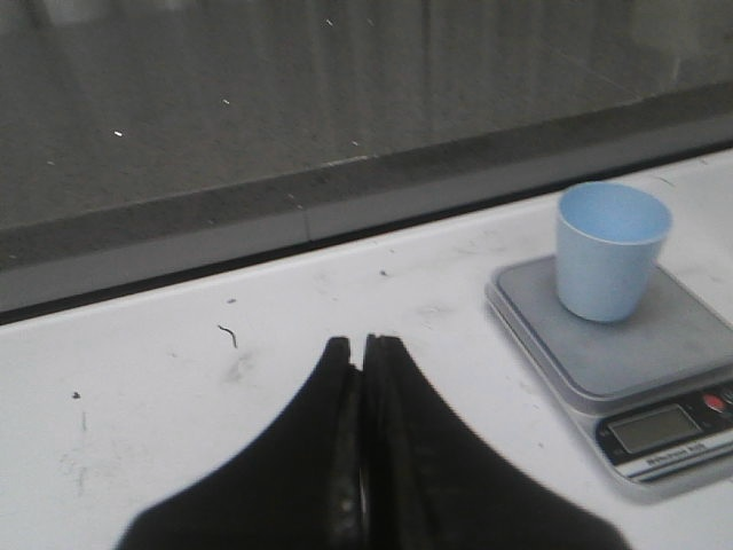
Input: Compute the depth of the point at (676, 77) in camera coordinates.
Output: 63.9 cm
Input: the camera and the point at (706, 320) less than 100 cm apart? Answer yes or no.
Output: yes
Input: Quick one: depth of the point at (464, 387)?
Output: 42.9 cm
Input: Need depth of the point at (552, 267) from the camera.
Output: 47.8 cm
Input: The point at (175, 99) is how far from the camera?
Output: 67.5 cm
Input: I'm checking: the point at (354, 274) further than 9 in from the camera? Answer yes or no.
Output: yes
